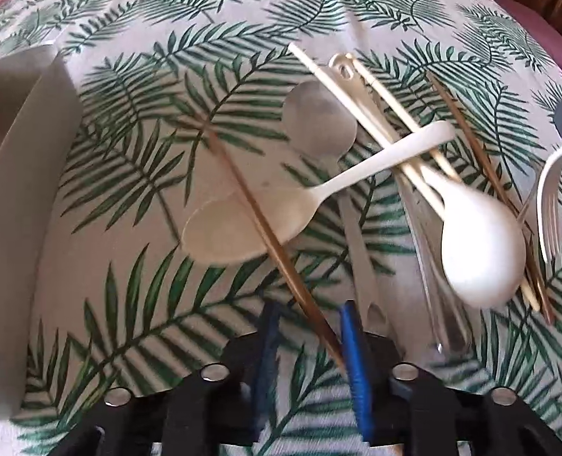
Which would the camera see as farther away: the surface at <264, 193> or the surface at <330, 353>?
the surface at <264, 193>
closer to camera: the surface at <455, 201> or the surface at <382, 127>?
the surface at <455, 201>
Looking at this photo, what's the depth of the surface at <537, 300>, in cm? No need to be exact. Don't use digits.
fourteen centimetres
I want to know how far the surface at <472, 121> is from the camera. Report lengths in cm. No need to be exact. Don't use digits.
twenty centimetres
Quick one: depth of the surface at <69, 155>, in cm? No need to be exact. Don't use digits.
seventeen centimetres
